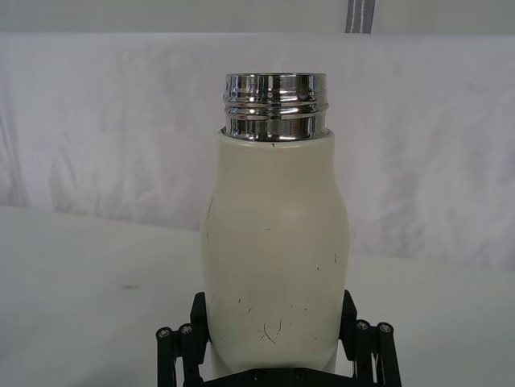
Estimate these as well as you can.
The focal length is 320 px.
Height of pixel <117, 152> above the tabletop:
4.2 inches
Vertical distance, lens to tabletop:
9.1 inches
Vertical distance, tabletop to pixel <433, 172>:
4.6 inches
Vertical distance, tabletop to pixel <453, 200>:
3.0 inches
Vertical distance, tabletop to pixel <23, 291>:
0.0 inches
